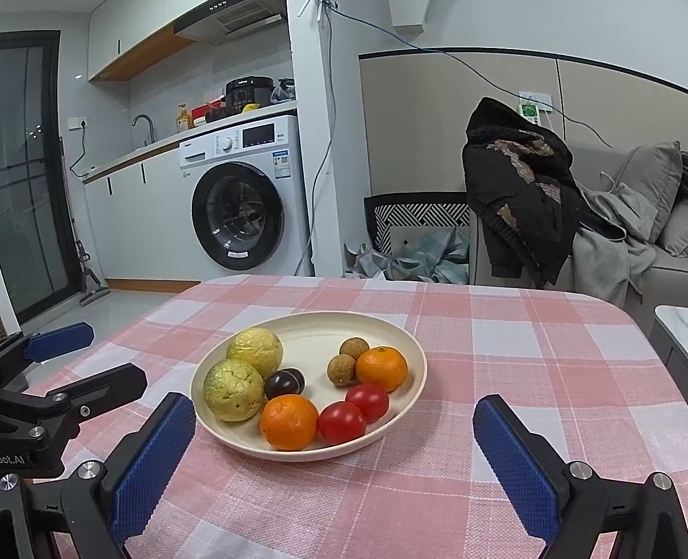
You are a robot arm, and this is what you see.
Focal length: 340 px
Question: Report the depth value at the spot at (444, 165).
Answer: ~157.9 cm

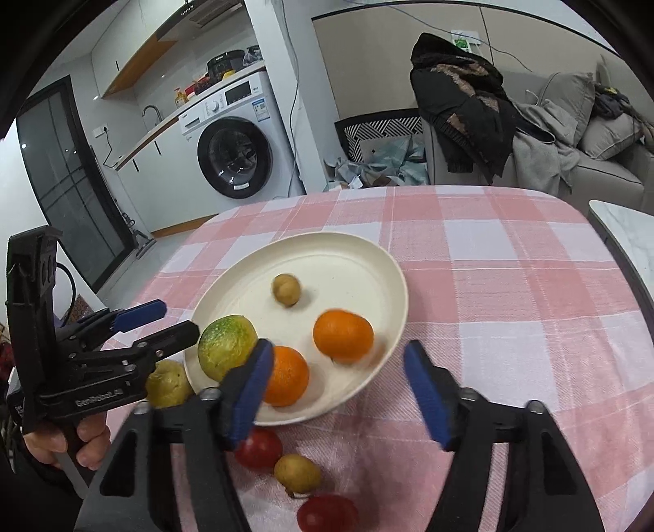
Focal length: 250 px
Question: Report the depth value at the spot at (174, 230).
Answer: ~177.4 cm

